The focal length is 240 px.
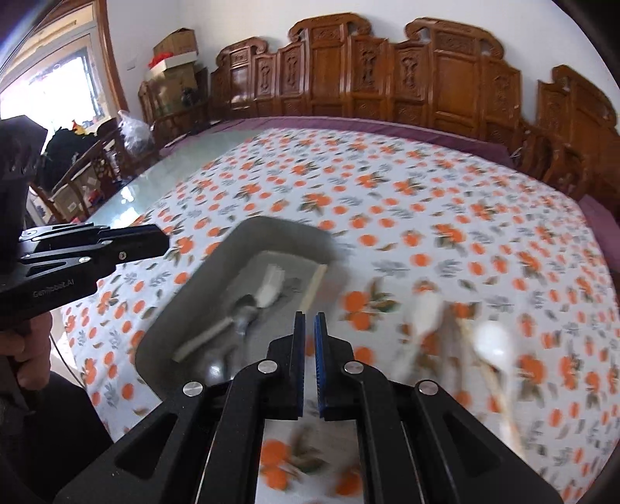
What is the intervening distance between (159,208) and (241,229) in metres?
0.327

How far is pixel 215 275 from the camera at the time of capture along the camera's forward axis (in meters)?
0.245

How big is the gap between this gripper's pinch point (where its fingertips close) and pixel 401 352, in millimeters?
113

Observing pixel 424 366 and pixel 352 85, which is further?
pixel 352 85

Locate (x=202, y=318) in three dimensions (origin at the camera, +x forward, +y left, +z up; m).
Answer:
(0.235, 0.115, -0.062)

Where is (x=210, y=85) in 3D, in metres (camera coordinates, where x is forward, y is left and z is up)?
(1.456, 0.815, 1.465)

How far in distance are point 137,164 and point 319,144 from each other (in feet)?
5.103

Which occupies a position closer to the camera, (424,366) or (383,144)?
(424,366)

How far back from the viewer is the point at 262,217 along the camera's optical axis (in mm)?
262

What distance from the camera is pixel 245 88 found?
1.342m

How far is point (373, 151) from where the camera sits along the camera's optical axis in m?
0.489

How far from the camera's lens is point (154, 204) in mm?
465

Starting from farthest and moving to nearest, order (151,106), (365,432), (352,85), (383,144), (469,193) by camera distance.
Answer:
(151,106) → (352,85) → (383,144) → (469,193) → (365,432)

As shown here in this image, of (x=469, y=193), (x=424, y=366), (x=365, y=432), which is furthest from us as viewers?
(x=469, y=193)

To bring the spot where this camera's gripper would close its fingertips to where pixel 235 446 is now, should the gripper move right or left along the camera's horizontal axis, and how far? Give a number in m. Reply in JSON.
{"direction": "left", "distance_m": 0.020}

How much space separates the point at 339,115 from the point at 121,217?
1182 mm

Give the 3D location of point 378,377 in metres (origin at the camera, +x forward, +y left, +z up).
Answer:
(0.073, -0.024, -0.040)

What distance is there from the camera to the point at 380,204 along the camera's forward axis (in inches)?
13.49

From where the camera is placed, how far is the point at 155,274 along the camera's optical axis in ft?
0.991

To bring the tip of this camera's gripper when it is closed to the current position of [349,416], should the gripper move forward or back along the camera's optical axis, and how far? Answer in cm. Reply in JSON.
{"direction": "back", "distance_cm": 6.2}

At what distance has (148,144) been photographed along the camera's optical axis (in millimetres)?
1369

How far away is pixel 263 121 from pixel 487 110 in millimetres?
1271

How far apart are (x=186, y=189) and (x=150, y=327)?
0.407 meters

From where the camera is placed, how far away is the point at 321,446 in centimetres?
14.6

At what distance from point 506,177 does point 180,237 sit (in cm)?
68.7

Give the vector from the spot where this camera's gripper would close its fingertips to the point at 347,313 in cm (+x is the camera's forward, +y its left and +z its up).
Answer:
(9.9, -3.6, -1.5)

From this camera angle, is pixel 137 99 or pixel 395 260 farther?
pixel 137 99
